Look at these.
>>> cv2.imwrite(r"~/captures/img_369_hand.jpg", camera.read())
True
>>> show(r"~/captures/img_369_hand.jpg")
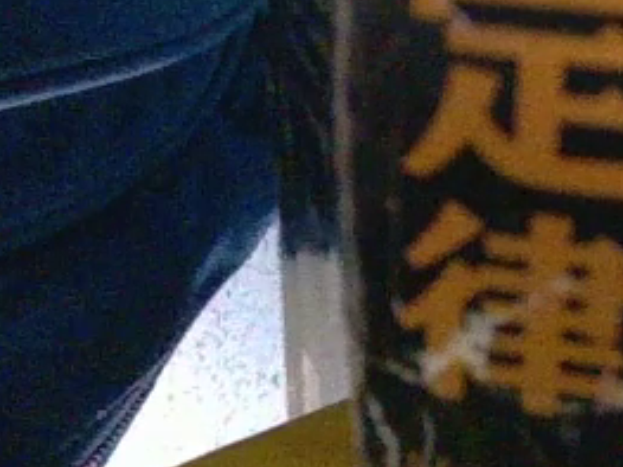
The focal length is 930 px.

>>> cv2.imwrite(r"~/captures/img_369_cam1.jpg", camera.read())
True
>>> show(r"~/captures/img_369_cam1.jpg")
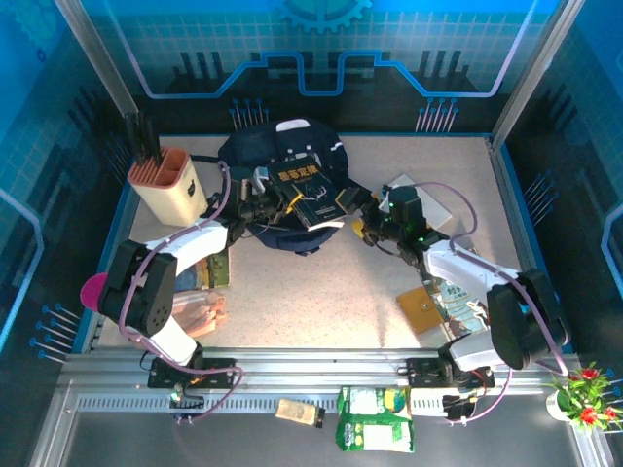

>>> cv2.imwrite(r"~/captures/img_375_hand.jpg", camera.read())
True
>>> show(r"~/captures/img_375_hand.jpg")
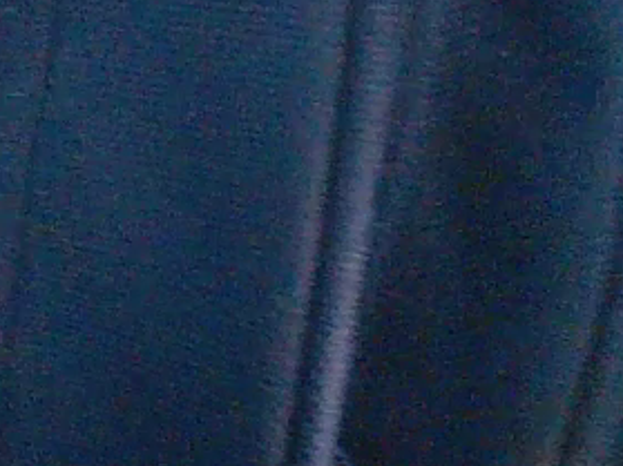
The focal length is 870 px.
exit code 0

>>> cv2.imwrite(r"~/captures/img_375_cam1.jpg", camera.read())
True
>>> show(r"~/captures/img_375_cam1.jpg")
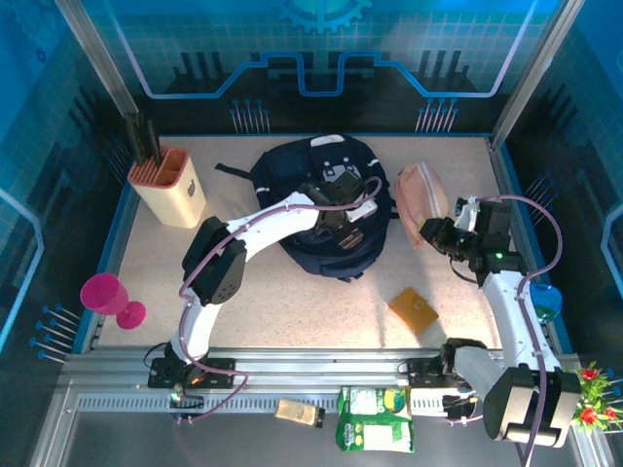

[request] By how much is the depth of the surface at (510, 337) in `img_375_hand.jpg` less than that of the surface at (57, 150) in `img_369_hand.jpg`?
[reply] 0.077 m.
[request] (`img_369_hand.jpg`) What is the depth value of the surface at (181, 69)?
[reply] Roughly 0.199 m.
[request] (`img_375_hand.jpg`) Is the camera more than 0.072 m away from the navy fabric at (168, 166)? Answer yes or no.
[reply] Yes.
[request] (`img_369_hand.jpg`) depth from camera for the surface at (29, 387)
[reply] Roughly 0.191 m.
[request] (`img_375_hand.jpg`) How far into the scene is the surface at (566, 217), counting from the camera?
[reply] Roughly 0.103 m.
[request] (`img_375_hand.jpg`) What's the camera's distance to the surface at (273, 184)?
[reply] Roughly 0.090 m.
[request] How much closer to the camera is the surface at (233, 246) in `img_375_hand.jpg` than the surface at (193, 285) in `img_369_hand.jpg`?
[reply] 0.125 m.
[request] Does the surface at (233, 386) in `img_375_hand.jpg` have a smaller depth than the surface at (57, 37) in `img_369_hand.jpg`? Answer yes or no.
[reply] Yes.
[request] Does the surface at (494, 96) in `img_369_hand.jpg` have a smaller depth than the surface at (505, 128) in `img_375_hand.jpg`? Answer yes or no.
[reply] Yes.
